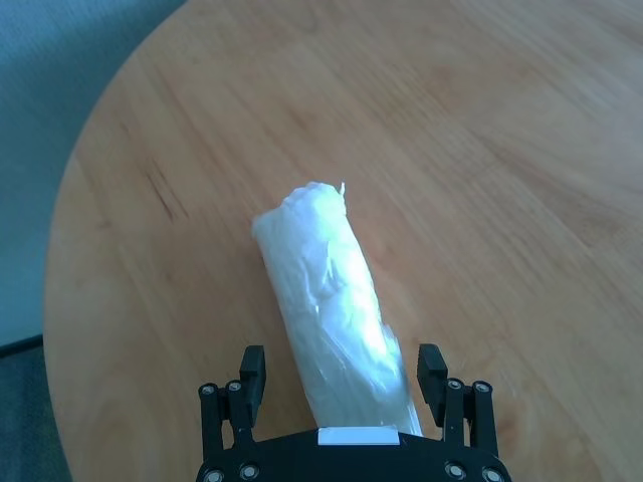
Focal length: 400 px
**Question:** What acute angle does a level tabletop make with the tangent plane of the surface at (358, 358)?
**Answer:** 16 deg

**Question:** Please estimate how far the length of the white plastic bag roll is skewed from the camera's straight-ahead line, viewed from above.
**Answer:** 16 deg

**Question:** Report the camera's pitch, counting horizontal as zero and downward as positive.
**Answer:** 64 deg

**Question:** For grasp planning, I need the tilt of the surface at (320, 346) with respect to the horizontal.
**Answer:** 27 deg

